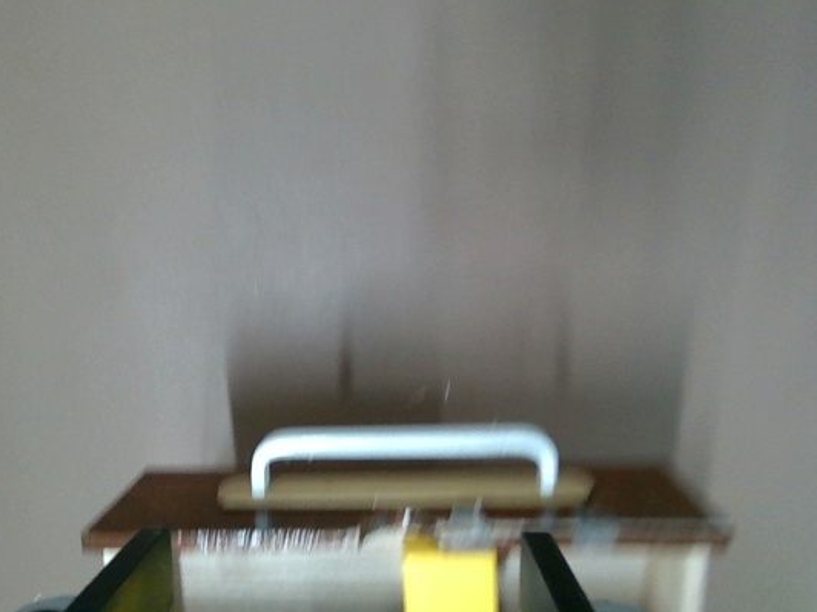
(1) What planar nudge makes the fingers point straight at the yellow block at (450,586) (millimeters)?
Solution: 48 right, 115 down
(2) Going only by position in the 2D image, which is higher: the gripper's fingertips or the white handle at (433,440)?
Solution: the white handle at (433,440)
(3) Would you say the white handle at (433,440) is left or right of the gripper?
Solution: right
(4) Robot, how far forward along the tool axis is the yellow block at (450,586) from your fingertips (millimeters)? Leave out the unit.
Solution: 177
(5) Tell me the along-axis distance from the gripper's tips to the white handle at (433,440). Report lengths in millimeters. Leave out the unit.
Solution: 140
